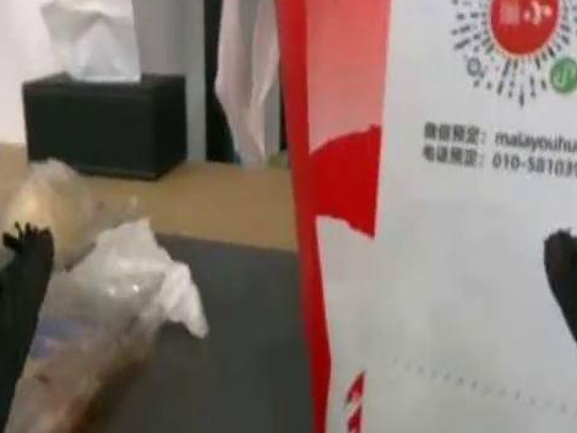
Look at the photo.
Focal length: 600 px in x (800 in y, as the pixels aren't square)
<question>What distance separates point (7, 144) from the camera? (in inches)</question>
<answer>38.8in</answer>
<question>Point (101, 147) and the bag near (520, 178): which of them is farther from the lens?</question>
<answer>point (101, 147)</answer>
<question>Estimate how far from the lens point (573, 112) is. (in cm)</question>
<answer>20.1cm</answer>
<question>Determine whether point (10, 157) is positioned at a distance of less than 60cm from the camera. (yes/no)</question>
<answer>no</answer>
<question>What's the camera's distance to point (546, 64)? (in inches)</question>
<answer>8.0in</answer>
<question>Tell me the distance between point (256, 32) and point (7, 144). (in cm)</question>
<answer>81.4cm</answer>
